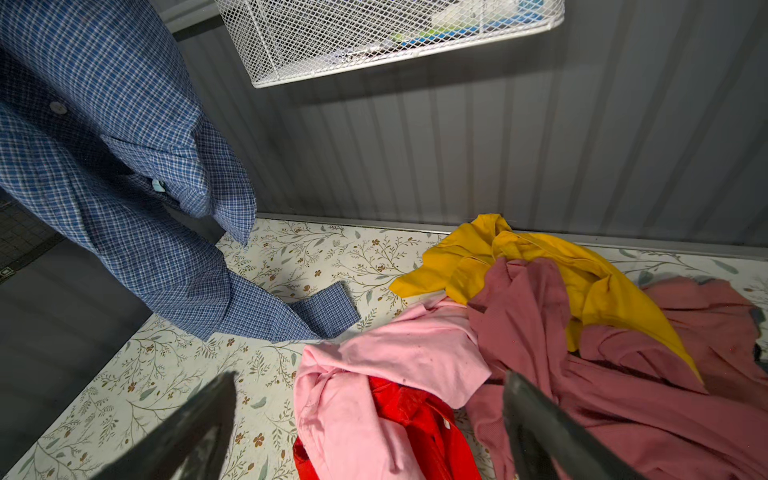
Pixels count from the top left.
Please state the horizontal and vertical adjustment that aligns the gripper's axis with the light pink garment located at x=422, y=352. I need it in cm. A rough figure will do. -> Move the gripper 7 cm to the right and 19 cm down.
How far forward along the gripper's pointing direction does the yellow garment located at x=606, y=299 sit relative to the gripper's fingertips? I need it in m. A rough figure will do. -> Around 0.21 m forward.
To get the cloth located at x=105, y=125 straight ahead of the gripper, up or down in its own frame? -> To aim directly at the cloth located at x=105, y=125, the end effector must shift, in its own frame, up.
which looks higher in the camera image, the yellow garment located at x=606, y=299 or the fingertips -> The yellow garment located at x=606, y=299 is higher in the camera image.
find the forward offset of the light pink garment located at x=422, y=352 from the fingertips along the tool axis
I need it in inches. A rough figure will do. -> About 7 in along the axis.
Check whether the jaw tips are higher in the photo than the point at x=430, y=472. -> Yep.
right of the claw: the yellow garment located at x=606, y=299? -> yep
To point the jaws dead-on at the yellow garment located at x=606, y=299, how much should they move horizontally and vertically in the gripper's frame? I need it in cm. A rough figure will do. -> The in-plane displacement from the gripper axis to the yellow garment located at x=606, y=299 amounts to 30 cm to the right and 14 cm down.
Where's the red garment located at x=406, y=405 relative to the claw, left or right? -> I'd say right.
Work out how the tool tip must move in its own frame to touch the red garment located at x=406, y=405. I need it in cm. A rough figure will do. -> In the end effector's own frame, reaching the red garment located at x=406, y=405 takes a move of 4 cm to the right, 21 cm down and 12 cm forward.
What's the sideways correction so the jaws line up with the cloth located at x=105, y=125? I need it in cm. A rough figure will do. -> Estimate: 21 cm to the left.
